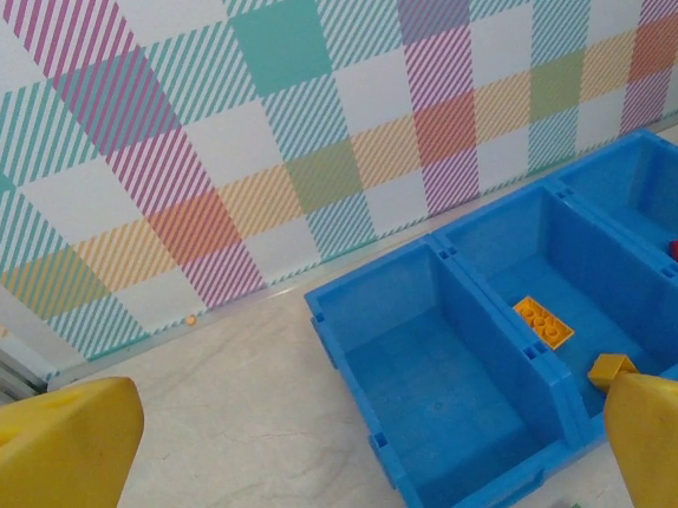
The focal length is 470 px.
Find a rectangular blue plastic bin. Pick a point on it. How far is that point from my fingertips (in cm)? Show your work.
Where the fingertips would meet: pixel (371, 401), depth ≈ 9.3 cm
Rectangular blue plastic bin: pixel (462, 398), depth ≈ 48.0 cm
Ahead = object depth − fingertip depth = 48.0 − 9.3 = 38.7 cm
Right of the fingertips ≈ 9.7 cm
Down from the fingertips ≈ 14.4 cm
Total distance = √(ahead² + right² + down²) = √(38.7² + 9.7² + 14.4²) = 42.4 cm
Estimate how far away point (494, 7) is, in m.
0.542
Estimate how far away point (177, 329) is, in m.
0.637
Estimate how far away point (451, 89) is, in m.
0.588
